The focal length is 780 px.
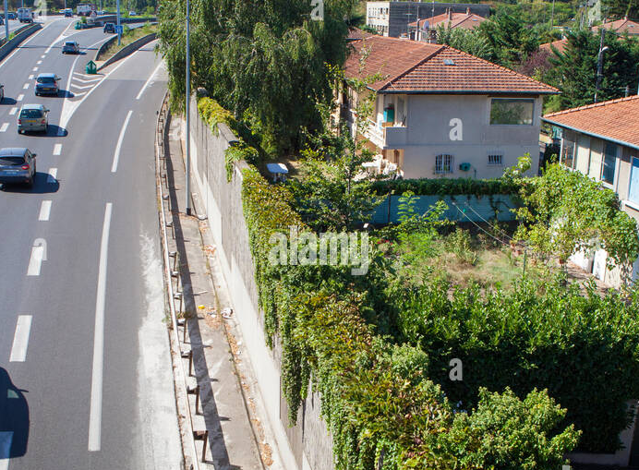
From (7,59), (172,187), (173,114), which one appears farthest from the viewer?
(7,59)

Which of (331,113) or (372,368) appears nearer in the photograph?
(372,368)

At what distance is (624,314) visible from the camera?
50.3 feet

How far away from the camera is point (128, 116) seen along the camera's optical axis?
44.5m

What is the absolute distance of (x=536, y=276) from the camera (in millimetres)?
25667

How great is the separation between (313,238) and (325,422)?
4.82 meters

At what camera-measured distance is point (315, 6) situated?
1359 inches

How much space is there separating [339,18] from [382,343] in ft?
83.8

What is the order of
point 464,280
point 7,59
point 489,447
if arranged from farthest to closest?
point 7,59 > point 464,280 > point 489,447

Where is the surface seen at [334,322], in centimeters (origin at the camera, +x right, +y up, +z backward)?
(23, -137, -1208)

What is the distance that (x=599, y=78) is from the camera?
5069 centimetres

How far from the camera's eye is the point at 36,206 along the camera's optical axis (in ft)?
91.3

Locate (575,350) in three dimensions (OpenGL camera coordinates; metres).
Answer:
(4.97, -2.25, -15.07)

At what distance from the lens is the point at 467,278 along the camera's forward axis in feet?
83.9

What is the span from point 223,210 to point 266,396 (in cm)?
862

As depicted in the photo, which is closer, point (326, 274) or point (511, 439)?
point (511, 439)

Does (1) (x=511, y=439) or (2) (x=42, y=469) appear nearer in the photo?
(1) (x=511, y=439)

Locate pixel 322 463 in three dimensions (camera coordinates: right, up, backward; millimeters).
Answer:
(45, -3362, -11271)

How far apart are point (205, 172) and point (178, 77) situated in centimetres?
746

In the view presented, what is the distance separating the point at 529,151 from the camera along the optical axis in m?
36.8

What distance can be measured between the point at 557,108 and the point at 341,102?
2020cm

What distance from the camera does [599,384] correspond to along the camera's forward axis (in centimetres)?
1513

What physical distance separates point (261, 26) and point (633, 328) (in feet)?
73.5
